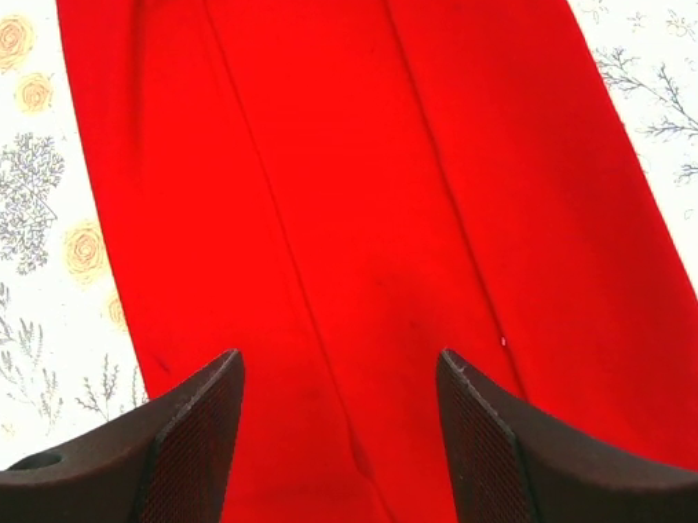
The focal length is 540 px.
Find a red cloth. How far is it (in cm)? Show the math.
Position in the image: (362, 164)
Endpoints: (125, 309), (636, 161)
Apparent span = sqrt((636 - 125)^2 + (309 - 161)^2) = 532 px
True span: about 26.3 cm
Depth = focal length * true span / apparent span = 540 * 26.3 / 532 = 26.7 cm
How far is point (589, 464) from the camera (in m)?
0.073
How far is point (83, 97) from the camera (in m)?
0.309
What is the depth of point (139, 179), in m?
0.297
